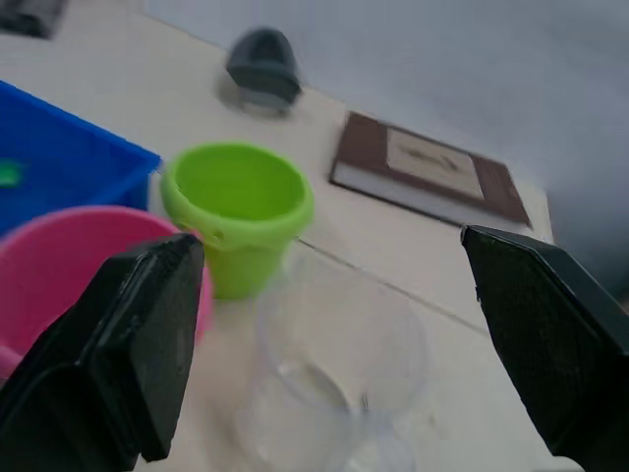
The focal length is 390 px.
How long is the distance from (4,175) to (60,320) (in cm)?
36.5

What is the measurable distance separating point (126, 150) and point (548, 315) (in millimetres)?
324

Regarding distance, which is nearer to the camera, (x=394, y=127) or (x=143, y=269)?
(x=143, y=269)

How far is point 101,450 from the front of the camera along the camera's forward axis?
59 millimetres

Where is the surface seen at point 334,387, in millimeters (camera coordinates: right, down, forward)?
(13, 109, 269)

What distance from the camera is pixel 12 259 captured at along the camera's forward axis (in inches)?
7.42

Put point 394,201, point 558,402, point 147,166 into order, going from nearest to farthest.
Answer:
1. point 558,402
2. point 147,166
3. point 394,201

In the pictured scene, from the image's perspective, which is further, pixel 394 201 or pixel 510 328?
pixel 394 201

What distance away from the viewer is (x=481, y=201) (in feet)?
1.65

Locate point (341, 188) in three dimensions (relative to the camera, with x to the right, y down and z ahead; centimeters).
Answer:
(3.3, -5.6, 49.2)

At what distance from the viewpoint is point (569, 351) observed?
0.06 metres

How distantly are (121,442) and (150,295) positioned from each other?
23 millimetres

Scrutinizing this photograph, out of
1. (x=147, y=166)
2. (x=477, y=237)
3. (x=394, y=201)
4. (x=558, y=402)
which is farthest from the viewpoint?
(x=394, y=201)

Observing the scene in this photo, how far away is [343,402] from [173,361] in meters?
0.22

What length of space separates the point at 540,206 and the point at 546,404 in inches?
24.54

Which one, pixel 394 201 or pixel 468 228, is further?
pixel 394 201

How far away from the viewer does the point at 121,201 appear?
0.831 ft

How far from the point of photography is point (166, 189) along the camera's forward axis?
25.6cm

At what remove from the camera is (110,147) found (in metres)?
0.32

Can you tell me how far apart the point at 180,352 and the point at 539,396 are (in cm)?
6.9

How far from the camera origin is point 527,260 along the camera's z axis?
72 millimetres

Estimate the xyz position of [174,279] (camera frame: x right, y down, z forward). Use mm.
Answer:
(-27, 9, 75)

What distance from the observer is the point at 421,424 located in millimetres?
268
